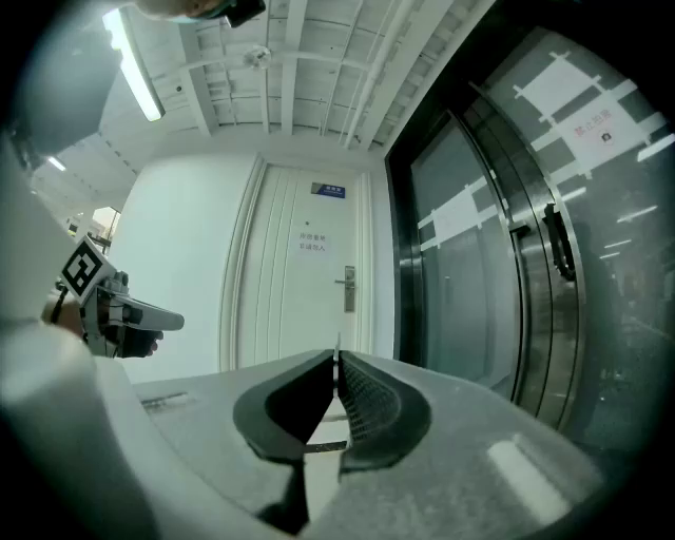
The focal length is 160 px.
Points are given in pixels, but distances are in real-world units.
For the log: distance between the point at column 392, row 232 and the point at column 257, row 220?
~106.0 cm

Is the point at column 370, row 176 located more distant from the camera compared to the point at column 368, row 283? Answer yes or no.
Yes

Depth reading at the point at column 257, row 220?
~107.3 cm

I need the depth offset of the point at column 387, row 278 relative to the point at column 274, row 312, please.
~17.7 cm

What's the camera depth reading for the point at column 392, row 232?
~124.8 cm

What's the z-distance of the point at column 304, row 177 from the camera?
~122.3 cm

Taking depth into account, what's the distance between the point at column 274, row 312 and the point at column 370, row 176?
~140.2 cm

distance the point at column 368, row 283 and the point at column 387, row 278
~16.7 cm

